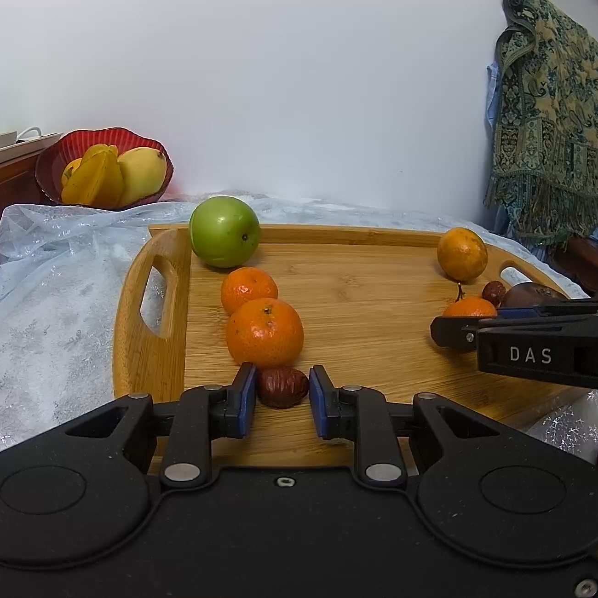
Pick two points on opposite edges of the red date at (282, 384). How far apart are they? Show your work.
Physical span ≈ 2.0 cm
Opposite edges: (280, 366), (285, 408)
Apparent span = √((285 − 280)² + (408 − 366)²) = 42 px
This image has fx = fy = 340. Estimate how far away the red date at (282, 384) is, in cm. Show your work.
Depth = focal length × physical span / apparent span = 340 × 2.0 / 42 = 16.2 cm
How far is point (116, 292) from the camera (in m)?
0.246
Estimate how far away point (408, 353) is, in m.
0.210
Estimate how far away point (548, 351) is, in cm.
10.6
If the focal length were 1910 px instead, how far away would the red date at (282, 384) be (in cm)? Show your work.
Depth = focal length × physical span / apparent span = 1910 × 2.0 / 42 = 91.0 cm
